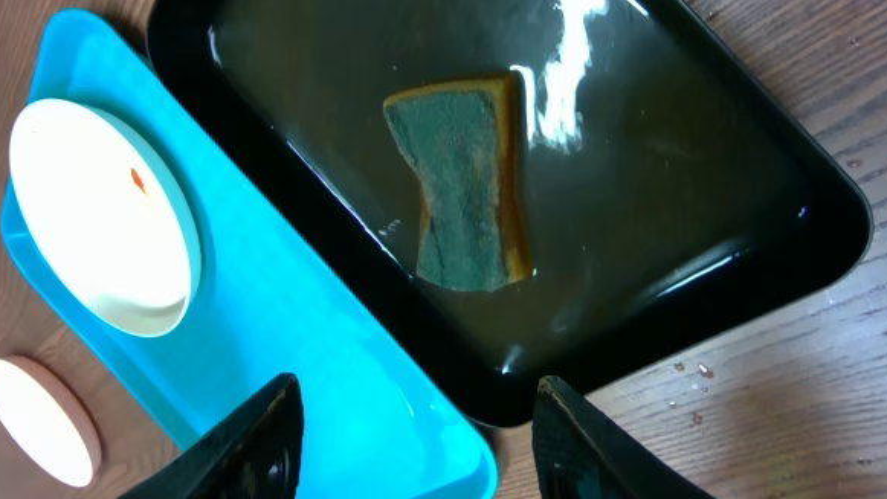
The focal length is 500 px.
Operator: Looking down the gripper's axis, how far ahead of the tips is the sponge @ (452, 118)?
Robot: The fingertips would come level with the sponge @ (452, 118) after a forward move of 13.6 cm.
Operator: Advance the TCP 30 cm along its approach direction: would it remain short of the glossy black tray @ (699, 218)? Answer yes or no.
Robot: no
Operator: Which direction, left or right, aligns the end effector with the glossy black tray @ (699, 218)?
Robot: To center on the glossy black tray @ (699, 218), the arm must translate right.
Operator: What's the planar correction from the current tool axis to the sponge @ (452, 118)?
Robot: The in-plane displacement from the gripper axis to the sponge @ (452, 118) amounts to 1.5 cm to the right and 2.4 cm up.
